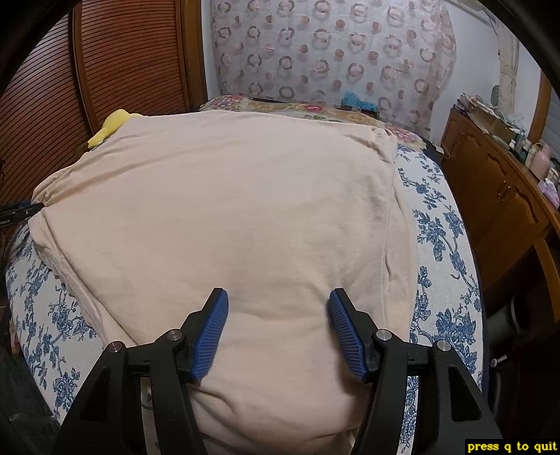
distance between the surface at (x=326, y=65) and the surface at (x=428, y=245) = 193.6 cm
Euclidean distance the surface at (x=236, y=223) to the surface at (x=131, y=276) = 8.7 cm
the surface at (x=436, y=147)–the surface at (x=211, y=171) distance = 204.9 cm
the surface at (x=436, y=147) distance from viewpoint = 142.6 cm
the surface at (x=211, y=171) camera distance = 20.4 cm
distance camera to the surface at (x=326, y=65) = 138.6 cm
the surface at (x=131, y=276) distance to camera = 12.8 cm
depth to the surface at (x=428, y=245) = 16.1 cm
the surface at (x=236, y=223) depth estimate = 15.9 cm
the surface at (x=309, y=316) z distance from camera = 11.1 cm
